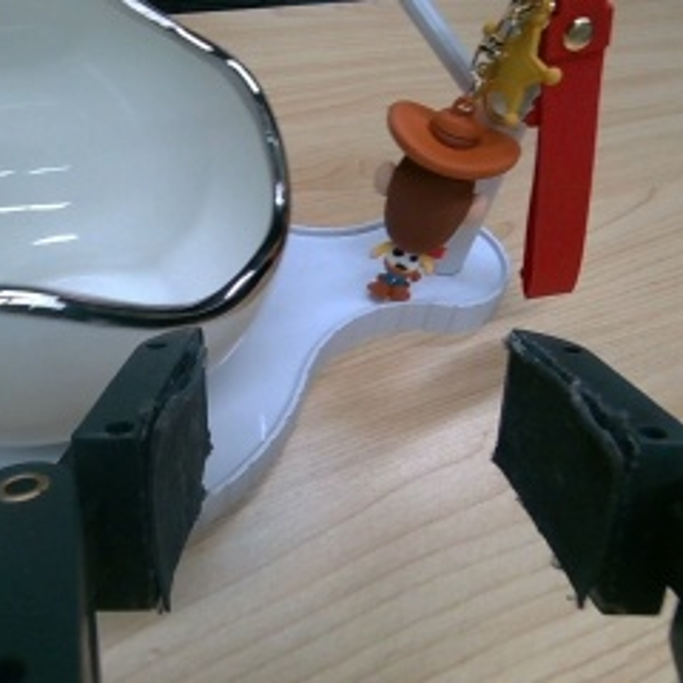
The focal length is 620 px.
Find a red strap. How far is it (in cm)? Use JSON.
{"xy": [564, 109], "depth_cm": 17.7}
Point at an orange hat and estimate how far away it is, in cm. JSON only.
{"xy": [456, 149], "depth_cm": 18.1}
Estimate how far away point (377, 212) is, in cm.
28.8
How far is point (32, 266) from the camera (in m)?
0.21
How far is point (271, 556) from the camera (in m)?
0.18
